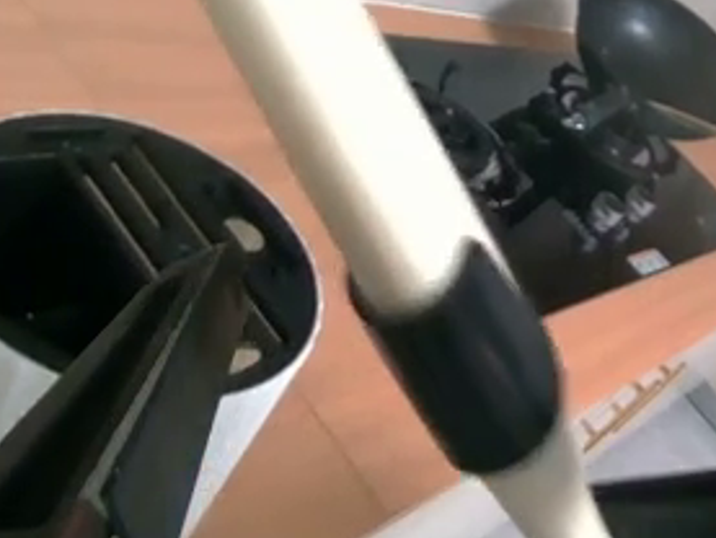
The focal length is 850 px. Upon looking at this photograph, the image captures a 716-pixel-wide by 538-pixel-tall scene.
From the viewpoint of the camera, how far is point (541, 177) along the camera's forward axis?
0.925m

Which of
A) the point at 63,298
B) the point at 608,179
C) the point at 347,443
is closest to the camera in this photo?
the point at 63,298

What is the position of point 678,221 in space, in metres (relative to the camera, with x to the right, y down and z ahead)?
(0.408, -0.062, 1.024)

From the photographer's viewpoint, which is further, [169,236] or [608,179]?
[608,179]

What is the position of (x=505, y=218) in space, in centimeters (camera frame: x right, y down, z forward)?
(15.0, -5.1, 84.1)

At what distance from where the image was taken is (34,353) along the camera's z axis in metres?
0.263

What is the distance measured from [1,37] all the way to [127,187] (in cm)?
40.7

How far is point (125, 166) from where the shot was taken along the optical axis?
1.088ft

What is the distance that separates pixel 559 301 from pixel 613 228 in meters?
0.184

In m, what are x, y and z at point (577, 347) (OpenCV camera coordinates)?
(0.199, 0.071, 0.740)

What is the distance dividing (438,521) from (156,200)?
15.90 inches

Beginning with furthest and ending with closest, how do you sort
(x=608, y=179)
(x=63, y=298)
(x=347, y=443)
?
(x=608, y=179) > (x=347, y=443) > (x=63, y=298)

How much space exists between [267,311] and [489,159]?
0.601 meters

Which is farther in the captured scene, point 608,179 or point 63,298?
point 608,179

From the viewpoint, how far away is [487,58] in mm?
1134

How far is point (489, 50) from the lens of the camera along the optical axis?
1.162 meters

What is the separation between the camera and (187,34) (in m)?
0.798

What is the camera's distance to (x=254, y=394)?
0.282 m

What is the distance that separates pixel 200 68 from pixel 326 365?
326 mm

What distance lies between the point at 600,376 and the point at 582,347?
0.033m

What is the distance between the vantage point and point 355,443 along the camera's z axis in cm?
55.0

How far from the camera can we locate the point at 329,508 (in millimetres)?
507

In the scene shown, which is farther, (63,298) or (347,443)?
(347,443)
